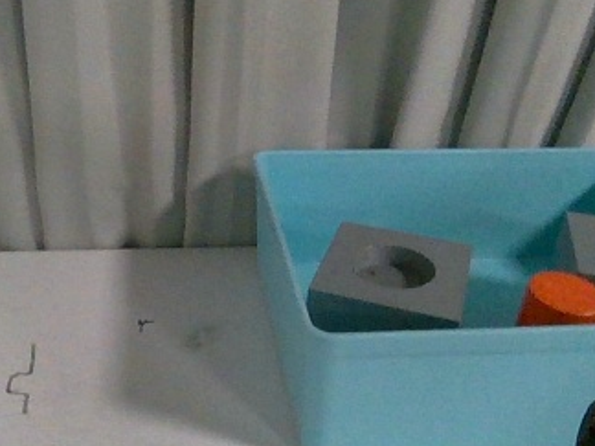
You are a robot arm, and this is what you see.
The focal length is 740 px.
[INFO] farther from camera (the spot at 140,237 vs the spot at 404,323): The spot at 140,237.
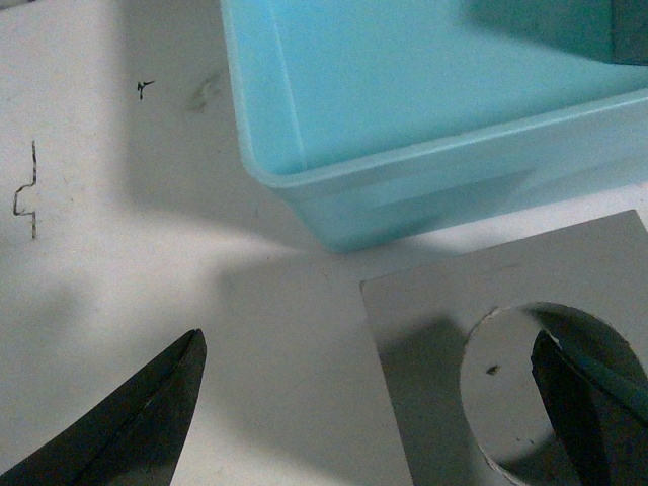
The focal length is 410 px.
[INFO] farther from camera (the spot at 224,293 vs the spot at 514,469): The spot at 224,293.
